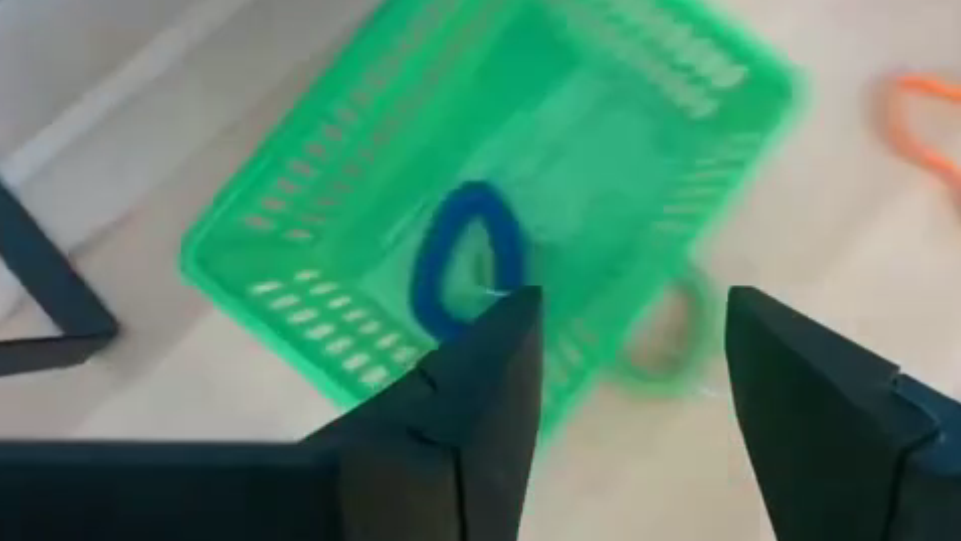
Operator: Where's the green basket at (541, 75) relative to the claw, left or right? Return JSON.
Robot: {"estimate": "left"}
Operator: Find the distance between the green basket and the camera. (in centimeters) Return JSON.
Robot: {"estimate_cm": 24.5}
